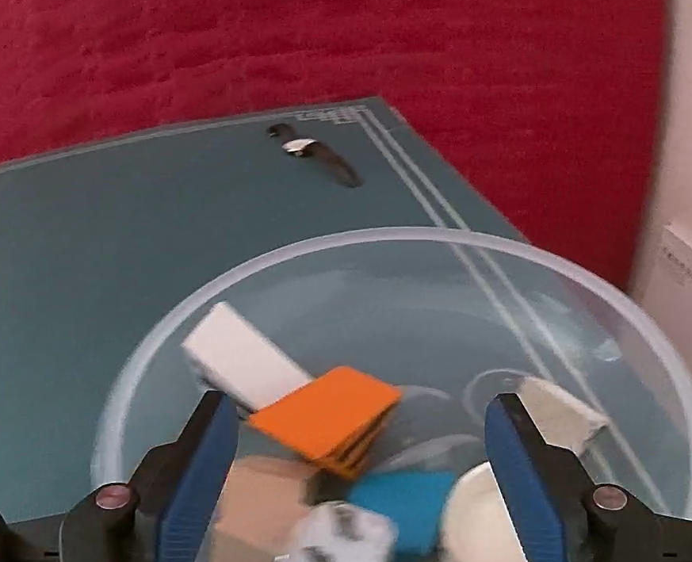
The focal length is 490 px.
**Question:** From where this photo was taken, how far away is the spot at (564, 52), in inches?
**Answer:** 23.6 in from the camera.

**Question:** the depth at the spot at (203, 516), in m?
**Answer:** That's 0.086 m.

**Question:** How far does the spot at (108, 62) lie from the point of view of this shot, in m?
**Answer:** About 0.538 m from the camera.

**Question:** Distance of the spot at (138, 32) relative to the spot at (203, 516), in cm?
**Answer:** Looks like 61.7 cm.

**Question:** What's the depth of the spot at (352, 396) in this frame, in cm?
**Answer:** Around 17.3 cm.

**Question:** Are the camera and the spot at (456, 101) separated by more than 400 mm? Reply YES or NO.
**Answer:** YES

